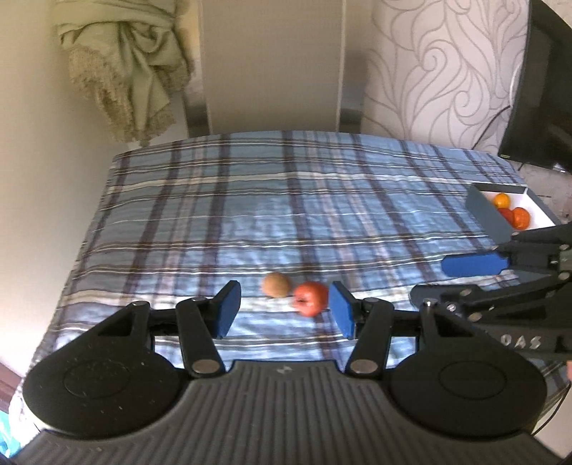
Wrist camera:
In this picture, how far from the camera is the red apple near (310, 299)?
A: 10.2 centimetres
B: 21.5 centimetres

B

Of the beige cloth near (125, 72) and the brown round fruit near (276, 284), which has the smaller depth?
A: the brown round fruit
B: the beige cloth

A

The white panel near (272, 64) is how far from the camera?
A: 28.1 centimetres
B: 16.8 centimetres
C: 47.0 centimetres

C

How far from the camera would you say the spot at (380, 103) is?
A: 86.2 centimetres
B: 57.2 centimetres

B

